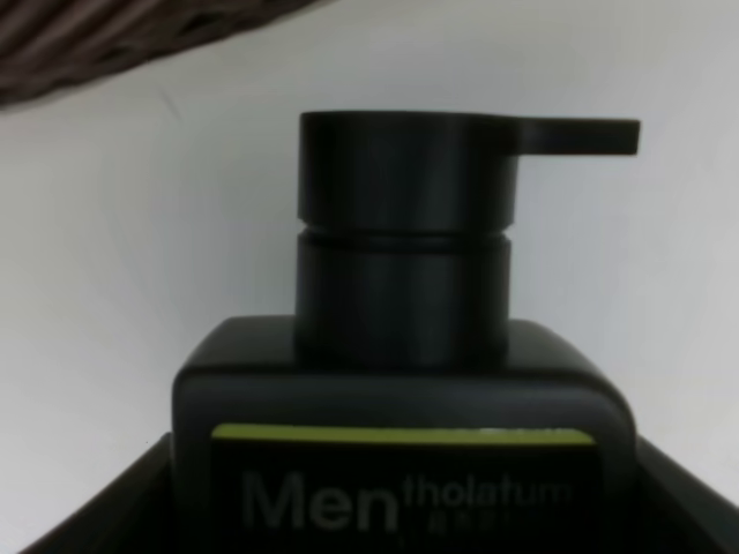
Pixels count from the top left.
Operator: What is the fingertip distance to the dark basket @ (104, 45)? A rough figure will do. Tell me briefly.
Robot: Distance from the fingertips to the dark basket @ (104, 45): 11 centimetres.
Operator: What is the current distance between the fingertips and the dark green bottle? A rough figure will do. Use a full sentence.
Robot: The straight-line distance between the gripper tips and the dark green bottle is 3 centimetres.
